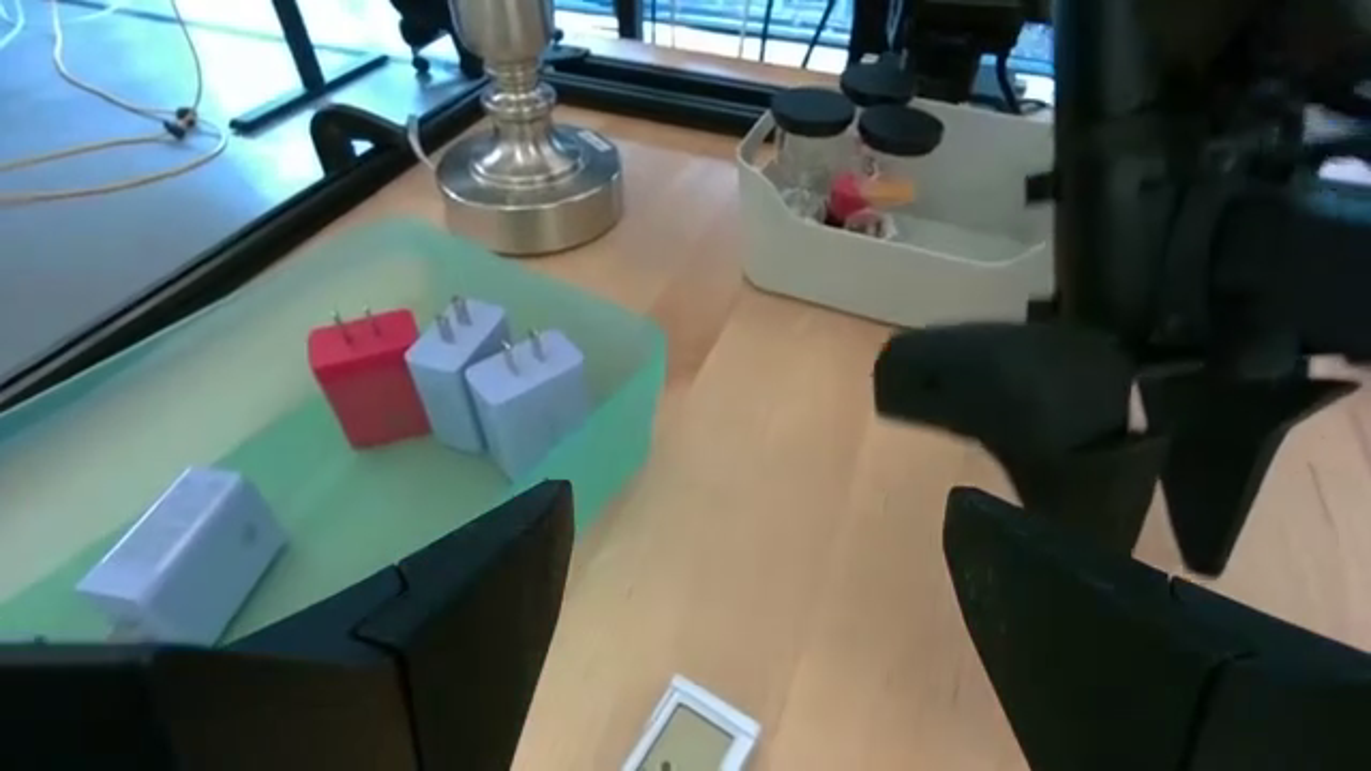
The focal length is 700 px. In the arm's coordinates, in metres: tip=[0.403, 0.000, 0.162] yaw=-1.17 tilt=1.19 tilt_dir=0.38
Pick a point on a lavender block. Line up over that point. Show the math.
Lavender block: at (181, 540)
Where the gripper would land: below the picture
Error right in the picture ≈ -0.185 m
Error up in the picture ≈ 0.075 m
Picture right, in the arm's axes = (cos(yaw), sin(yaw)) = (cos(-1.17), sin(-1.17)) = (0.390, -0.921)
Picture up, in the arm's axes = (-sin(yaw), cos(yaw)) = (0.921, 0.390)
Move = error right * picture right + error up * picture up = -0.185 * (0.390, -0.921) + 0.075 * (0.921, 0.390) = (-0.003, 0.200) m
Goal = tip + move = (0.403, 0.000) + (-0.003, 0.200) = (0.400, 0.200) m
Length of the move = sqrt((-0.003)^2 + 0.200^2) = 0.200 m
Lined up already (within 0.02 m)? 0.200 >= 0.02, so no
